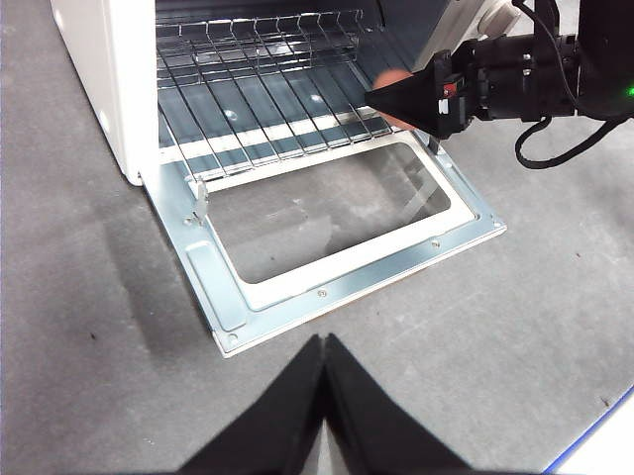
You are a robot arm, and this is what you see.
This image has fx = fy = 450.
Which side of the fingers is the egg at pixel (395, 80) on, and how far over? I'd say 6.4 centimetres right.
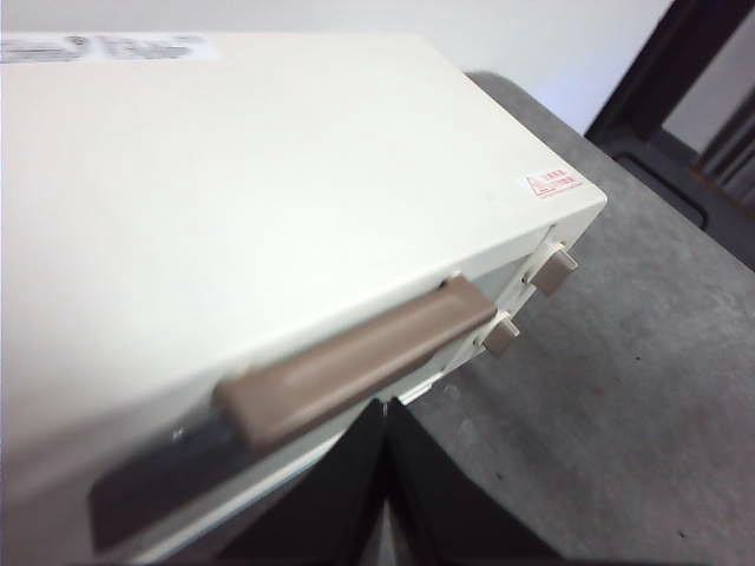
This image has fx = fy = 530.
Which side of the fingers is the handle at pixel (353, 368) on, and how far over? I'd say 1.4 centimetres left.
